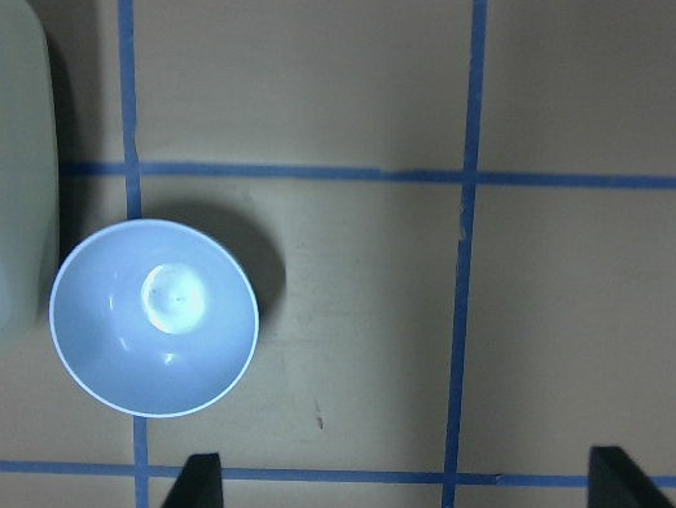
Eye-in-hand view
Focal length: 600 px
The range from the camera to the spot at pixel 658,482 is 47 cm.
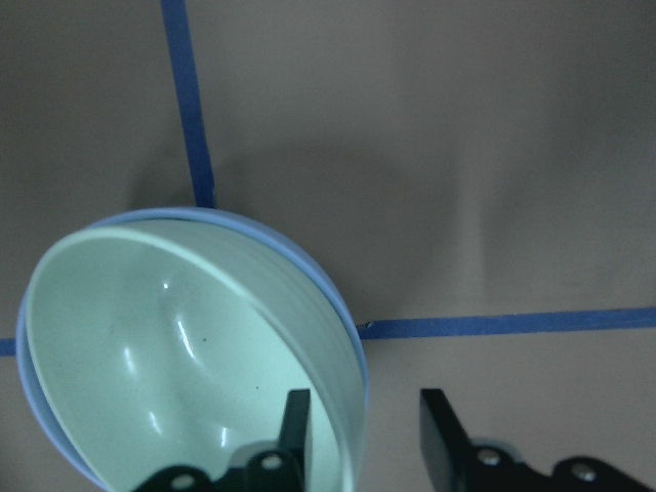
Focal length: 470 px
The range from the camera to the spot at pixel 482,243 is 20 cm.
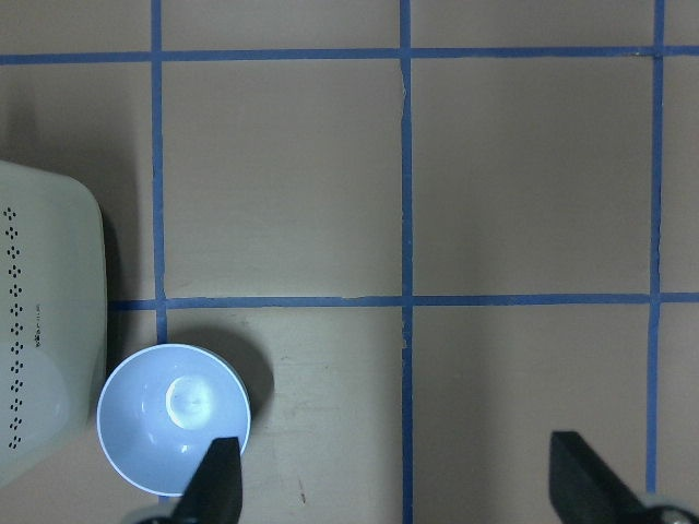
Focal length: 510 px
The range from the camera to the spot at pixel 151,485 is 46 cm.
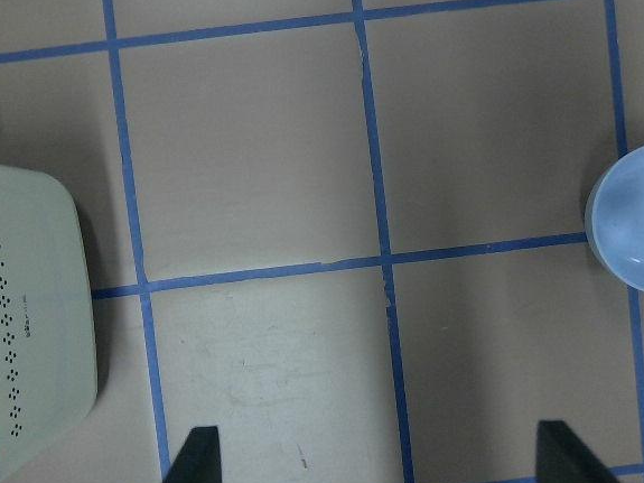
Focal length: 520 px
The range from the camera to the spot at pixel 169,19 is 50 cm.
